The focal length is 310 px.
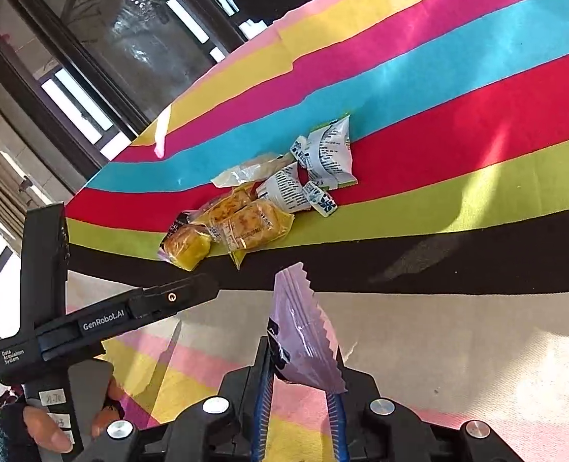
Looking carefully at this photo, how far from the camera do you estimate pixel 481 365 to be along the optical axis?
10.5cm

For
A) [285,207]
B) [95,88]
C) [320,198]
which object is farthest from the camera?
[95,88]

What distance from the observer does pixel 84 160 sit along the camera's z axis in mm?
1312

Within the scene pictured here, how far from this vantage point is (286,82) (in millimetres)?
316

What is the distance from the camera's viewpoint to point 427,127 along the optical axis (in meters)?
0.21

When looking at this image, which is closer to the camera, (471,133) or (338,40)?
(471,133)

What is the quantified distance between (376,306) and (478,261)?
0.06 metres

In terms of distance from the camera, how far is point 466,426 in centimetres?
5.9

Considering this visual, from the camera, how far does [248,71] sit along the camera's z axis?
1.141 ft

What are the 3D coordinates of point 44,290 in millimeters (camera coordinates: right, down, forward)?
(-150, 31, 150)

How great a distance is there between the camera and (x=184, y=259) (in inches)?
13.30

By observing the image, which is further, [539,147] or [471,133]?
[471,133]

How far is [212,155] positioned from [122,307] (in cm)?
29.7

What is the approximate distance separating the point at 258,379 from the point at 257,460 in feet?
0.10

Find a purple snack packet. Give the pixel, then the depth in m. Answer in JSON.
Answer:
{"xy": [303, 338], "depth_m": 0.084}

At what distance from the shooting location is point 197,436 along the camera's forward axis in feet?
0.20

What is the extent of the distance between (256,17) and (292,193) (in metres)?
0.48

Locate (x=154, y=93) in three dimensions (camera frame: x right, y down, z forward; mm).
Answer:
(-412, -446, 868)
